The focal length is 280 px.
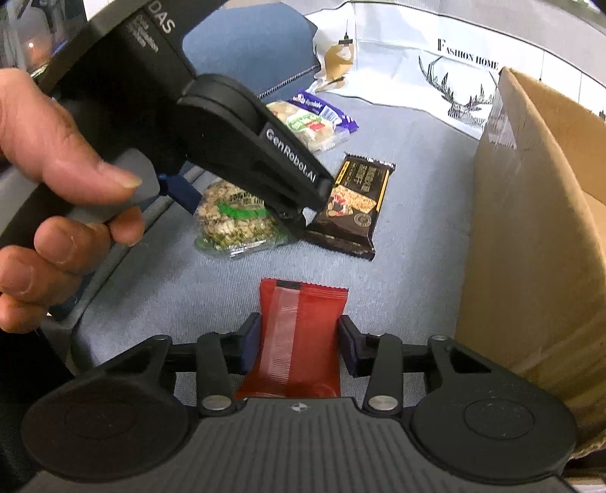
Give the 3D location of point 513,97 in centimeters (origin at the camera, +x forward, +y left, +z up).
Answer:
(15.0, -17.0, 12.5)

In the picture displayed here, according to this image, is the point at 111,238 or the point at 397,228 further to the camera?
the point at 397,228

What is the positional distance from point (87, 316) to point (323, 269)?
0.663ft

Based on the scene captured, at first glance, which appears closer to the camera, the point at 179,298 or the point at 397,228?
the point at 179,298

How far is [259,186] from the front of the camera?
0.481 feet

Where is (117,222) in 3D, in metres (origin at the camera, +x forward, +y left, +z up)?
(0.102, 0.078, 0.014)

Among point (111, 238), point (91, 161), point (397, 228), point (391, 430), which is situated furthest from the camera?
point (397, 228)

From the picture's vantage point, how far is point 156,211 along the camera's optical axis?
9.86 inches

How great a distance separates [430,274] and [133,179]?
198 mm

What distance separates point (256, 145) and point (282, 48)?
0.357m

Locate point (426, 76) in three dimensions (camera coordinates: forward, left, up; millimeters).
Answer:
(418, -238, 337)

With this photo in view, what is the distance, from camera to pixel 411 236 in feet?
0.724

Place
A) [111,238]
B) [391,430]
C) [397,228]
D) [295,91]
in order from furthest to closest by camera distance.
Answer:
[295,91]
[397,228]
[111,238]
[391,430]

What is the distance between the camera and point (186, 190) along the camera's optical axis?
0.209 metres

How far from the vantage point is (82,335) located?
174 millimetres

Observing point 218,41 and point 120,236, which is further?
point 218,41

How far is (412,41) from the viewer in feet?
1.271

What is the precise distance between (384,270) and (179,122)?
0.165 m

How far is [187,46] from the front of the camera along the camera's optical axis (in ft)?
0.719

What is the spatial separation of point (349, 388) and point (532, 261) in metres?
0.109

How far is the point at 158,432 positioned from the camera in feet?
0.143

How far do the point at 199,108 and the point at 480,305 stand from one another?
17.6cm

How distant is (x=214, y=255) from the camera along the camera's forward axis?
21.8cm
